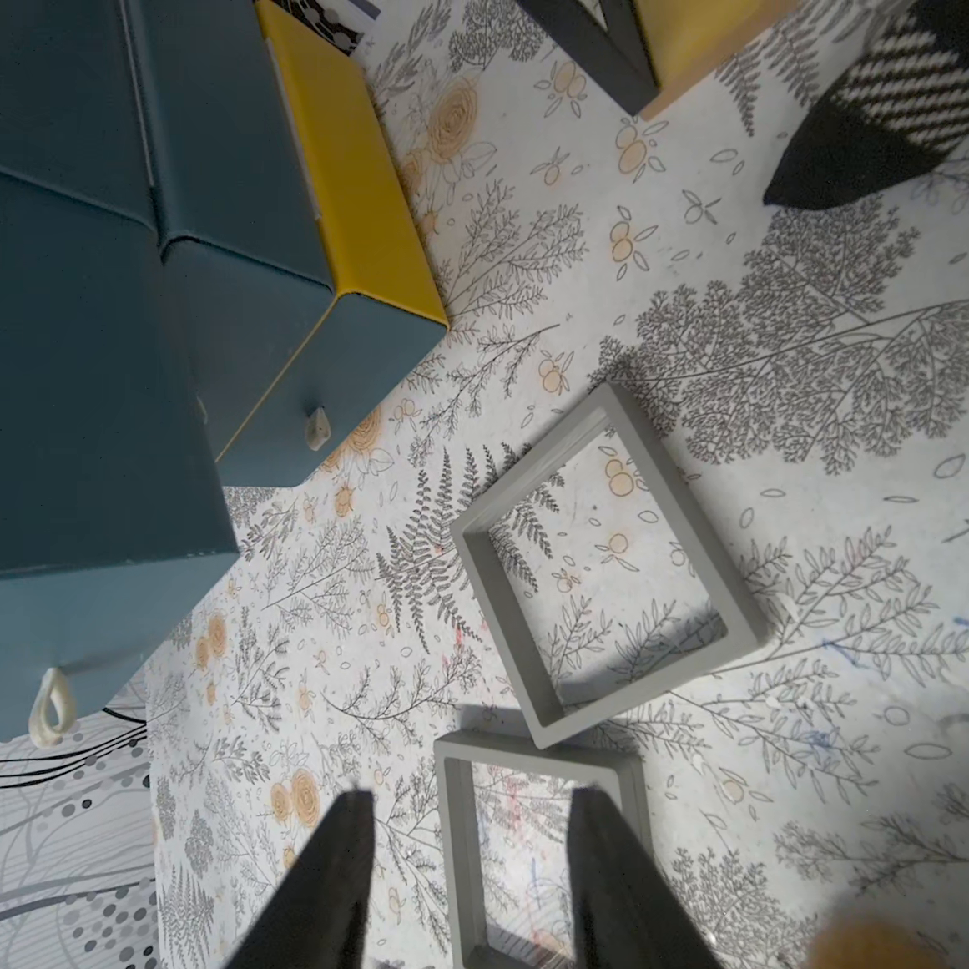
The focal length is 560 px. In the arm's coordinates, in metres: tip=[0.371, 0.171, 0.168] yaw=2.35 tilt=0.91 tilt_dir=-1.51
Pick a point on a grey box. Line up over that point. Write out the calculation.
Grey box: pixel (608, 408)
Spot straight below the gripper: (763, 678)
Error right in the image ≈ -0.048 m
Error up in the image ≈ 0.097 m
Image right, in the arm's axes = (cos(yaw), sin(yaw)) = (cos(2.35), sin(2.35)) = (-0.703, 0.711)
Image up, in the arm's axes = (-sin(yaw), cos(yaw)) = (-0.711, -0.703)
Move = error right × image right + error up × image up = -0.048 × (-0.703, 0.711) + 0.097 × (-0.711, -0.703) = (-0.035, -0.102) m
New position = tip + move = (0.371, 0.171) + (-0.035, -0.102) = (0.336, 0.069) m
Distance to move = √((-0.035)² + (-0.102)²) = 0.108 m
Lined up before moving (within 0.02 m)? 0.108 ≥ 0.02, so no
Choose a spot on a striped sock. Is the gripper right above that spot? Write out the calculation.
Striped sock: pixel (958, 53)
Spot straight below the gripper: (763, 678)
Error right in the image ≈ 0.064 m
Error up in the image ≈ 0.166 m
Image right, in the arm's axes = (cos(yaw), sin(yaw)) = (cos(2.35), sin(2.35)) = (-0.703, 0.711)
Image up, in the arm's axes = (-sin(yaw), cos(yaw)) = (-0.711, -0.703)
Move = error right × image right + error up × image up = 0.064 × (-0.703, 0.711) + 0.166 × (-0.711, -0.703) = (-0.163, -0.071) m
New position = tip + move = (0.371, 0.171) + (-0.163, -0.071) = (0.208, 0.100) m
Distance to move = √((-0.163)² + (-0.071)²) = 0.178 m
Lined up (within 0.02 m)? 0.178 ≥ 0.02, so no
